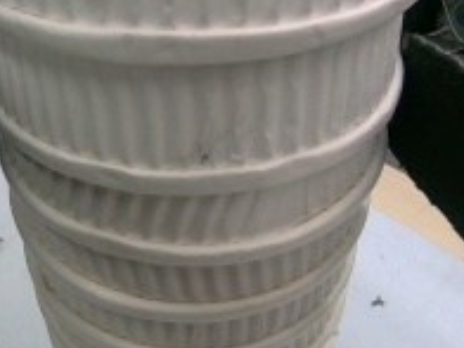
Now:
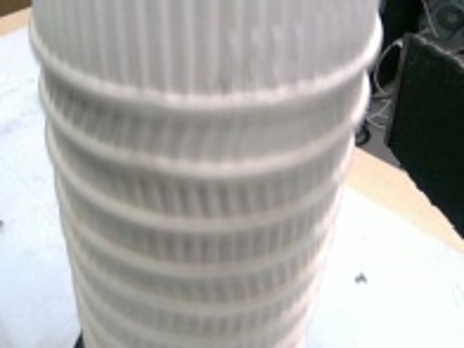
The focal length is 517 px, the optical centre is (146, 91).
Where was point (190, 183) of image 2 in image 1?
[162, 271]
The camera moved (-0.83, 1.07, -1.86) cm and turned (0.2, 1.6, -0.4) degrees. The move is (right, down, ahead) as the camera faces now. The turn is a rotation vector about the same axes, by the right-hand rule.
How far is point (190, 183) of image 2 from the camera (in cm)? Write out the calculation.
In image 1: (162, 271)
Lens distortion: small
Without the rotation = (162, 271) rotated by (-0.2, -1.6, 0.4) degrees = (146, 273)
Disparity in y = 273 - 183 = 90 px
Pixels from centre = 273 - 91 = 182 px
Depth = (focal length * move down - pixels from centre * move ahead) / disparity = (517 * 1.07 - 182 * (-1.86)) / 90 = (553.19 - (-338.52)) / 90 = 891.71 / 90 = 9.9 cm
